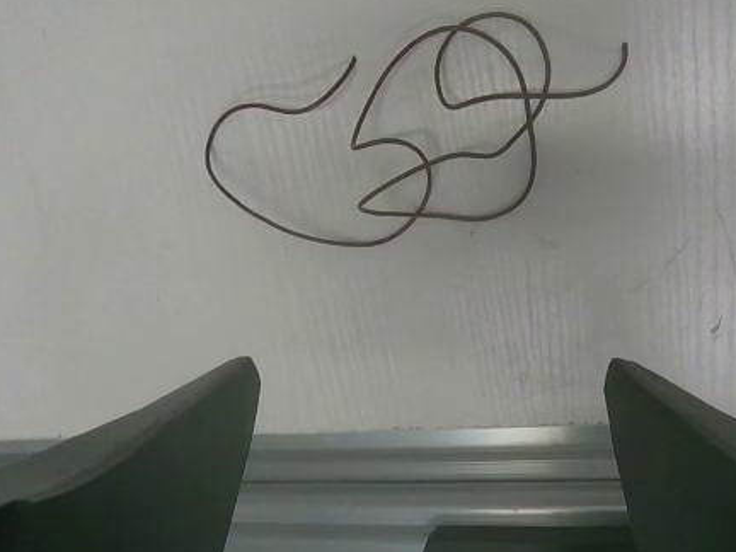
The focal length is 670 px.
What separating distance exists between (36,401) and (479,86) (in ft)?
0.923

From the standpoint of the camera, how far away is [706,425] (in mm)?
95

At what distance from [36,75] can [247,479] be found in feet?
0.693

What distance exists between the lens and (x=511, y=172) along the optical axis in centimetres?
25.6

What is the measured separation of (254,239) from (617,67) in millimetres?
164

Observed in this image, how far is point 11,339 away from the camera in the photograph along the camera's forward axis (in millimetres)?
358

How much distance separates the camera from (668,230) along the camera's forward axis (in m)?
0.243

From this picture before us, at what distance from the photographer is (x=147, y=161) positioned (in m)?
0.304

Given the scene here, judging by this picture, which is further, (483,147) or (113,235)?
(113,235)

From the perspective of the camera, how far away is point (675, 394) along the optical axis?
0.352ft

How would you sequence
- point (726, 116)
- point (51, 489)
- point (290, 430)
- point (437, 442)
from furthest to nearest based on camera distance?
point (290, 430), point (437, 442), point (726, 116), point (51, 489)

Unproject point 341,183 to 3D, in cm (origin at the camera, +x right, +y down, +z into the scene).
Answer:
(-1.0, -3.8, 27.9)

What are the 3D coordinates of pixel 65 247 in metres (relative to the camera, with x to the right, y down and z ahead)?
(-0.143, -0.013, 0.331)

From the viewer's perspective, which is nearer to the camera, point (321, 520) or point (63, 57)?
point (63, 57)

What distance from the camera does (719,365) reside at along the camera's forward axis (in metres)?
0.249

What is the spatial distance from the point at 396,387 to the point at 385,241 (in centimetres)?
6.7

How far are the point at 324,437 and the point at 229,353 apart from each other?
6.0 centimetres

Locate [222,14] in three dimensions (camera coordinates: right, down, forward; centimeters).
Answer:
(-5.8, -10.5, 27.6)

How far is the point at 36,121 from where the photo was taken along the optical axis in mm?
317

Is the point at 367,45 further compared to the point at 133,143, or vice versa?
the point at 133,143

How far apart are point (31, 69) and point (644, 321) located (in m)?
0.286

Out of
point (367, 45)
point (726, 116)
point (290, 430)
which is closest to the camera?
point (726, 116)

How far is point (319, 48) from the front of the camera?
26.7 cm
